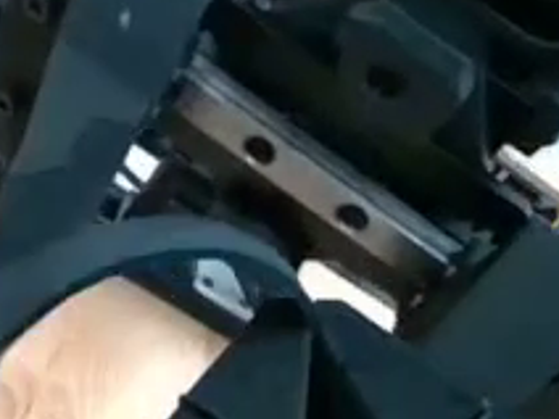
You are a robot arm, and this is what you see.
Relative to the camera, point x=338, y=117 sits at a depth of 15.0 cm.
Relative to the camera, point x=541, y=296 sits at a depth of 13.2 cm.
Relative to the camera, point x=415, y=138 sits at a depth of 14.7 cm.
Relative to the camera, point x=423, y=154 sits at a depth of 14.9 cm.
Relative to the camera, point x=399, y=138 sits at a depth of 14.8 cm.
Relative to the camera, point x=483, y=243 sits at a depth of 14.6 cm.
